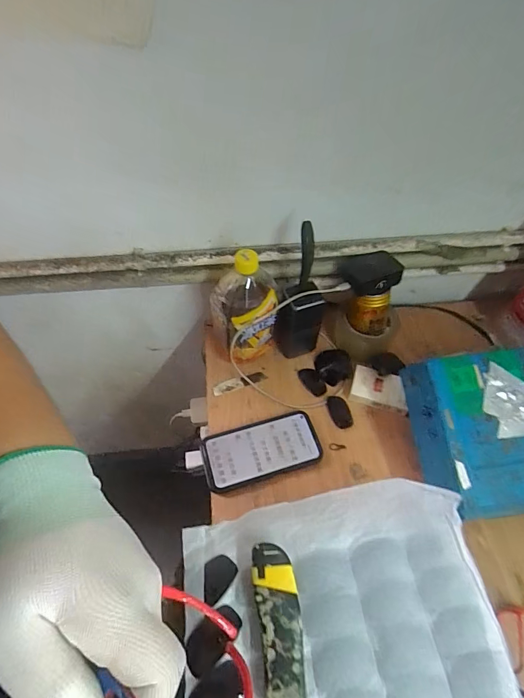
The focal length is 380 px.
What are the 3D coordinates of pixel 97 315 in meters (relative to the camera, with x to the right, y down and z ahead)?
(-0.280, -0.057, 0.651)

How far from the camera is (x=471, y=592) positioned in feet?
1.176

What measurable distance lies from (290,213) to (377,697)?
54.1cm

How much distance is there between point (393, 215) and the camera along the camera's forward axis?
0.575 metres

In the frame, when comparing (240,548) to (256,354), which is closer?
(240,548)

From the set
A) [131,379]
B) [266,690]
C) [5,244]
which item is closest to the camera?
[266,690]

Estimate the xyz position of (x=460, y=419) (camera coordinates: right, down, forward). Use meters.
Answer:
(0.242, 0.086, 0.464)

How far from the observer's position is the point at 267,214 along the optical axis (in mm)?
543

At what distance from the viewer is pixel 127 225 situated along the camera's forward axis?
535mm

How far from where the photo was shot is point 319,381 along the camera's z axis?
63.0 centimetres

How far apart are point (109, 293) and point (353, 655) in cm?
53.8

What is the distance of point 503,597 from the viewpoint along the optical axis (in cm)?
45.9

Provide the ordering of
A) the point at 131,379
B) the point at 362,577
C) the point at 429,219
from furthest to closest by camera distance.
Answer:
the point at 131,379 > the point at 429,219 > the point at 362,577

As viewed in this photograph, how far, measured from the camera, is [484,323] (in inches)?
27.41

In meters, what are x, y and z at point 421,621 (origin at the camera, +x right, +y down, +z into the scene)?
(0.147, 0.253, 0.354)

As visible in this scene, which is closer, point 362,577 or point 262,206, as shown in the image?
point 362,577

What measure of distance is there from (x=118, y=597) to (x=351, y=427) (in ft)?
1.448

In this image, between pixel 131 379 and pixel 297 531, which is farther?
pixel 131 379

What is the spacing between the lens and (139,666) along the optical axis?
0.163 meters

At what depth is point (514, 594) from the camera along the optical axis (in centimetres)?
46.1

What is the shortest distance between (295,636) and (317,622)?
3.2 cm

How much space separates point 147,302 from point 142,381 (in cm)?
30.3

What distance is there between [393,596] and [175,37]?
51.3cm
